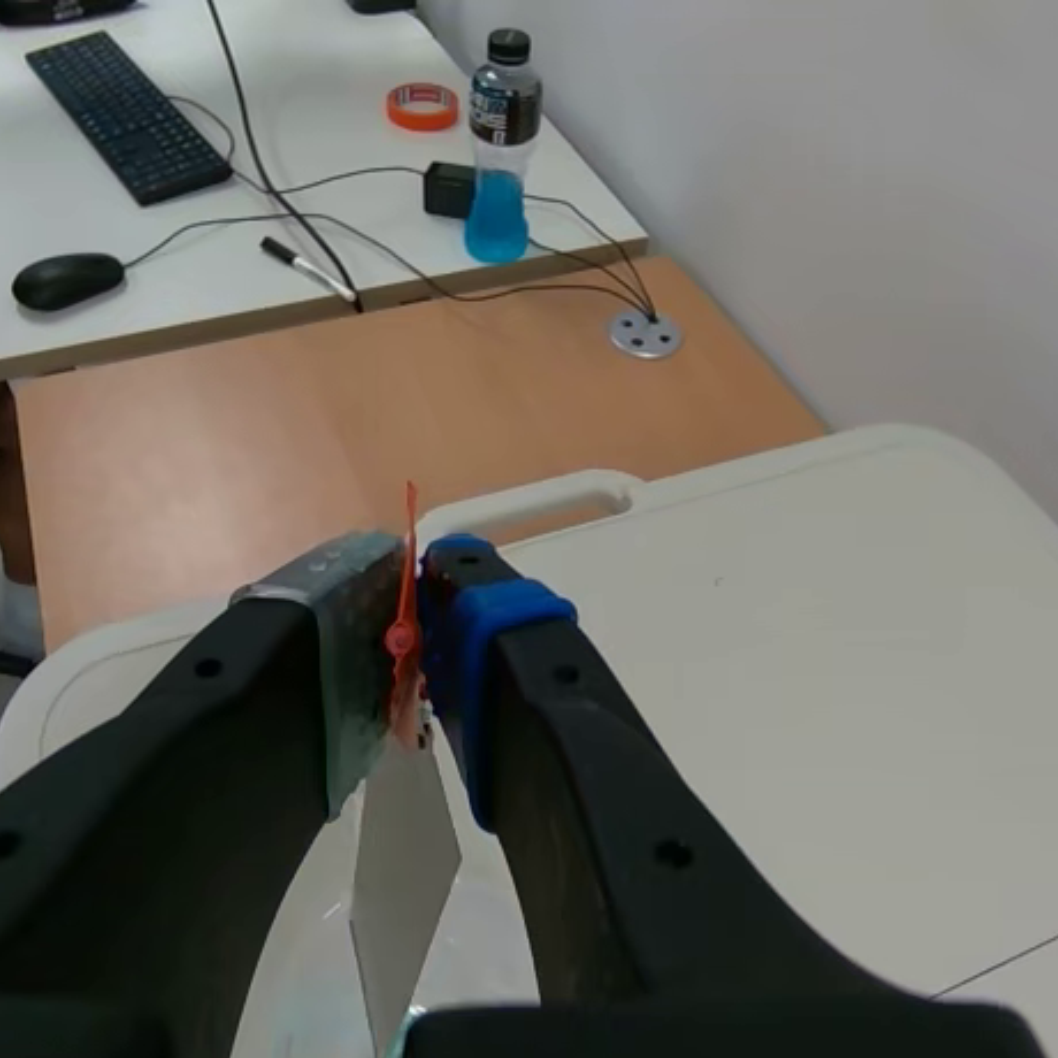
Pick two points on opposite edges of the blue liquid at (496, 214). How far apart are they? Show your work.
Real size ≈ 9.2 cm
Endpoints: (496, 171), (496, 263)
Apparent size = 263 - 171 = 92 px
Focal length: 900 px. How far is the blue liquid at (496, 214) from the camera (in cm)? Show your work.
Distance from the camera = focal length * real size / apparent size = 900 * 9.2 / 92 = 90.0 cm
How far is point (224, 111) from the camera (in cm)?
110.8
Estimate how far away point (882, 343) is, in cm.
74.9
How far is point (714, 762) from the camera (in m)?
0.404
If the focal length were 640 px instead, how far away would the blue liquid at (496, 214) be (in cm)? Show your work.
Distance from the camera = focal length * real size / apparent size = 640 * 9.2 / 92 = 64.0 cm
